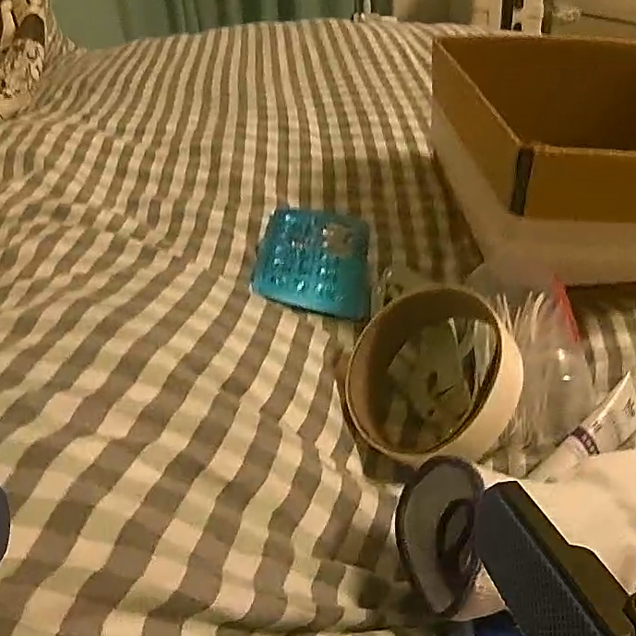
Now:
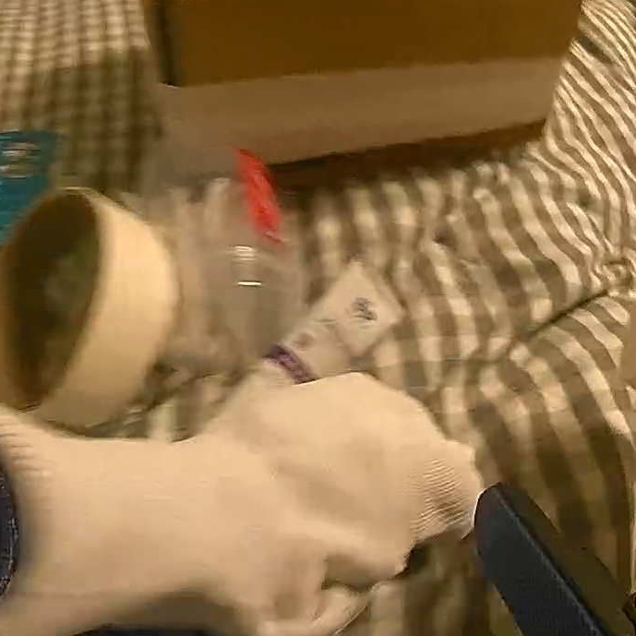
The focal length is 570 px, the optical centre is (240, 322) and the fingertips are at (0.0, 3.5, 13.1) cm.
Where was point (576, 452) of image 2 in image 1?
out of view
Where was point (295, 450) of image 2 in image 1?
[626, 493]
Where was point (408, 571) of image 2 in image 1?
out of view
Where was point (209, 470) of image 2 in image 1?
[584, 502]
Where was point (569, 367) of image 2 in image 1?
out of view
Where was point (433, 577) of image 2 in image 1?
out of view
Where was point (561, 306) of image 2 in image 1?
out of view
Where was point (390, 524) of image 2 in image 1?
out of view
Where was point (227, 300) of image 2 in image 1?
[535, 388]
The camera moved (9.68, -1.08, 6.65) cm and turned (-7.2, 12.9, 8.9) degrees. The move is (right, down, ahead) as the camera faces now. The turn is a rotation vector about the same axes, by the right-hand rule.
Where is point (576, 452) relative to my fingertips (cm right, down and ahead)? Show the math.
In image 1: out of view, so can't triangulate
Depth: about 15.6 cm
Right of the camera: about 10.8 cm
Down from the camera: about 4.2 cm
From the fingertips = (right, down, depth) - fingertips = (10.8, 4.2, 15.6) - (0.0, 3.5, 13.1) = (10.8, 0.7, 2.5) cm
Between the fingers? no
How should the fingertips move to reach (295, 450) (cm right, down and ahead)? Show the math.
In image 1: (626, 493)
Lens distortion: too large to triangulate
Depth: about 13.1 cm
Right of the camera = (x - centre x) * depth / focal length = (295 - 240) * 13.1 / 570 = 1.3 cm
Down from the camera = (y - centre y) * depth / focal length = (450 - 322) * 13.1 / 570 = 2.9 cm
From the fingertips = (right, down, depth) - fingertips = (1.3, 2.9, 13.1) - (0.0, 3.5, 13.1) = (1.3, -0.6, 0.0) cm
Between the fingers? yes
